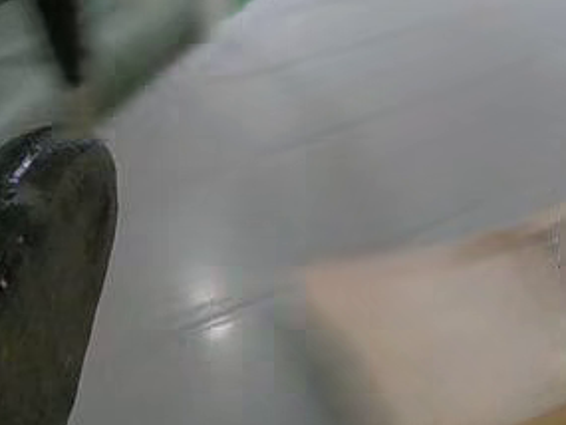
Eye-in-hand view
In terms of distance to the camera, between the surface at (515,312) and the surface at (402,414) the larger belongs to the surface at (515,312).
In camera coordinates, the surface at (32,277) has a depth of 7.5 cm.
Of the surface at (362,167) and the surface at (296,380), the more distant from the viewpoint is the surface at (362,167).
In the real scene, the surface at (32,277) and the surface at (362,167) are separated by 35.9 cm, point to point.
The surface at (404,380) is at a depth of 28.4 cm.
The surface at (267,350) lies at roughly 30.1 cm from the camera.
